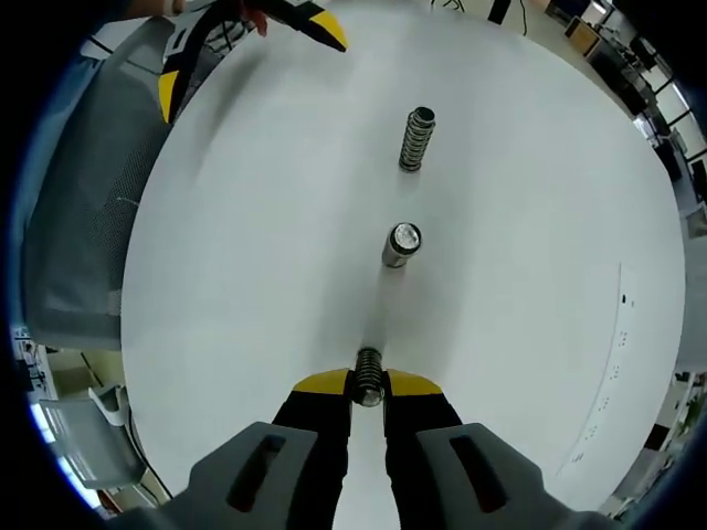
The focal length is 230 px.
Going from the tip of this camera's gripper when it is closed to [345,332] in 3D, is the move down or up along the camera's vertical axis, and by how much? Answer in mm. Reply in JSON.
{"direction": "up", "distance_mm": 20}

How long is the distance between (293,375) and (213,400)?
3.37 inches

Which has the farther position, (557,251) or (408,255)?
(557,251)

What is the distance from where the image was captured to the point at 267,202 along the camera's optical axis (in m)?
0.159

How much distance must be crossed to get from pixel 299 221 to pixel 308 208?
1.1 cm

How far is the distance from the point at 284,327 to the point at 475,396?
0.148 meters

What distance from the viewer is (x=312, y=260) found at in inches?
6.06

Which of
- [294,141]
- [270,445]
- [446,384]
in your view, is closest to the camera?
[270,445]

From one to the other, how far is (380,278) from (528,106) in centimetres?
25.8

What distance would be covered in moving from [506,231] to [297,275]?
0.156 m

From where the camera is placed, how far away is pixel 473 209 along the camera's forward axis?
0.154 meters

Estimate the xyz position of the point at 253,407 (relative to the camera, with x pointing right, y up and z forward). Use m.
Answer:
(-0.085, -0.108, 0.145)

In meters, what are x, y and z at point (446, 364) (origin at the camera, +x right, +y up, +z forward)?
(0.057, -0.066, 0.145)

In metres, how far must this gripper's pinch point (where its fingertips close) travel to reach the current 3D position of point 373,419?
0.048

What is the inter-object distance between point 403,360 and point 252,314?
110 mm

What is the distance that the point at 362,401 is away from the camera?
10.0 centimetres

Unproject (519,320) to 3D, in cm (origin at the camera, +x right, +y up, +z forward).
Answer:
(11.8, -3.9, 14.6)

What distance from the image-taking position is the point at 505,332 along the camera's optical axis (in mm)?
145

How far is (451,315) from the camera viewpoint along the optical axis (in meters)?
0.148

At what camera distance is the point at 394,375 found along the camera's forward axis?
102 mm

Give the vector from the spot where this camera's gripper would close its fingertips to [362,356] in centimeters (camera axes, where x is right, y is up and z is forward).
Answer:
(-0.4, 0.8, 1.2)

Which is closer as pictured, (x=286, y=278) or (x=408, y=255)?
(x=408, y=255)

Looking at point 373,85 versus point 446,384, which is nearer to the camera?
point 446,384

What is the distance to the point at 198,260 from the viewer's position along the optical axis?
0.157m

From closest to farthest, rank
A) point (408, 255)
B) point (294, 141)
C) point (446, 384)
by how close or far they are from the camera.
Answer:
point (408, 255)
point (446, 384)
point (294, 141)

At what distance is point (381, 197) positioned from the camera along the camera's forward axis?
157 mm

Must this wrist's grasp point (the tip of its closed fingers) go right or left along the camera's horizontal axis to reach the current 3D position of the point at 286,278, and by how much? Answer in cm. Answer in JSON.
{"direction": "left", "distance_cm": 5.6}
